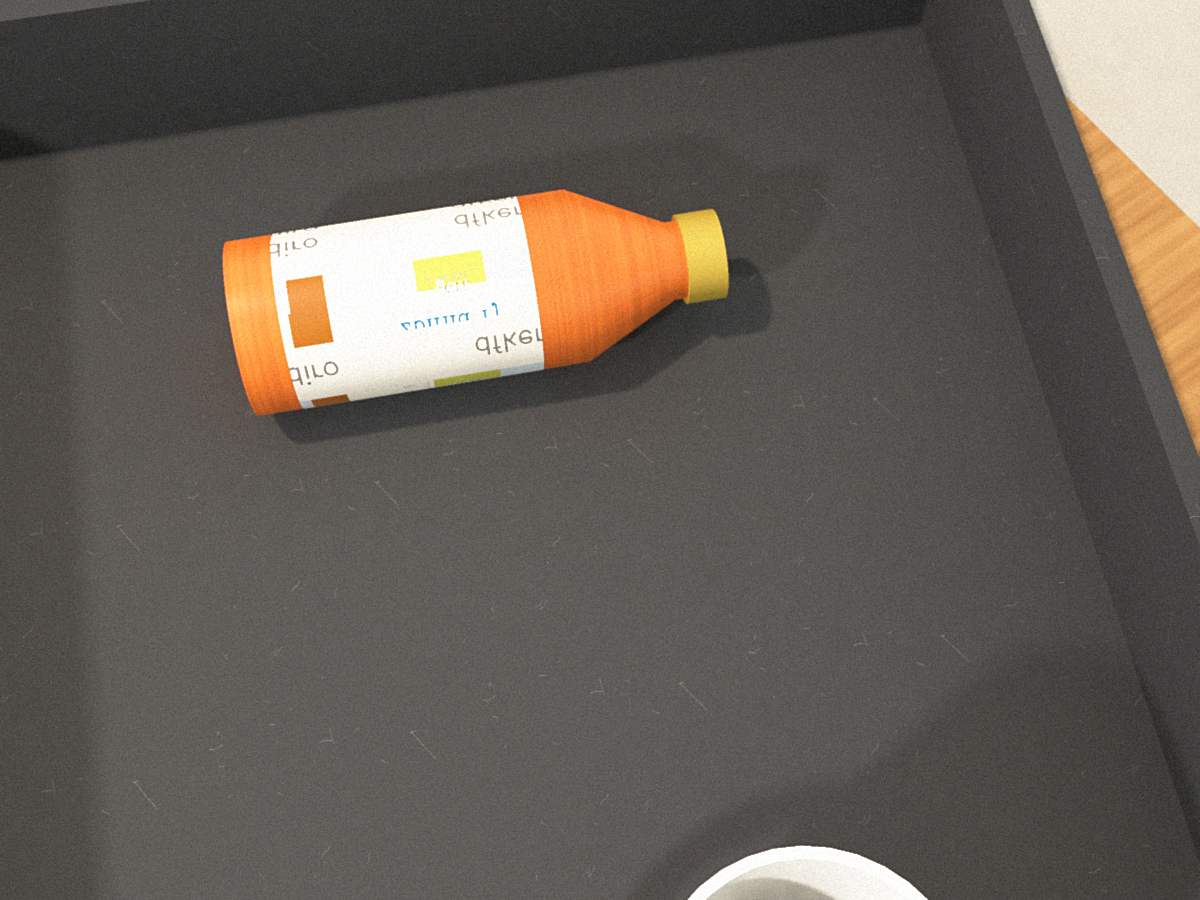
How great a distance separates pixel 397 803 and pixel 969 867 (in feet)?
0.573

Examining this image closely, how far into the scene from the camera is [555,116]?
0.581m

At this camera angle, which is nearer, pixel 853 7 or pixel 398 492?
pixel 398 492

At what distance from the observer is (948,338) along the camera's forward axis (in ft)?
1.787

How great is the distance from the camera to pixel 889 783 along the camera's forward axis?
482 mm

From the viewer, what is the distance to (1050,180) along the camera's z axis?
499mm

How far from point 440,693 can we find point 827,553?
0.133 meters

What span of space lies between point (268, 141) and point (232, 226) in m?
0.038

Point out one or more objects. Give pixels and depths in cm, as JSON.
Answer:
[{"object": "bottle", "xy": [455, 294], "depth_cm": 48.9}]

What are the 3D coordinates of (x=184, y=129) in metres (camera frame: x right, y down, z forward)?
(-0.153, -0.118, 0.576)

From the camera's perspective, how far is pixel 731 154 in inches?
22.63

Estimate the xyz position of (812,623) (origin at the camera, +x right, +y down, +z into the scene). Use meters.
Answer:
(0.068, 0.056, 0.503)

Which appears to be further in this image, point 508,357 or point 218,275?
point 218,275

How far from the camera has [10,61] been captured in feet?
1.726

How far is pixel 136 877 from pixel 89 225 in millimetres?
232

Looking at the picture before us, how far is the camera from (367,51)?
21.86 inches

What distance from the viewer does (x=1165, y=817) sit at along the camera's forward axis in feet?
1.570
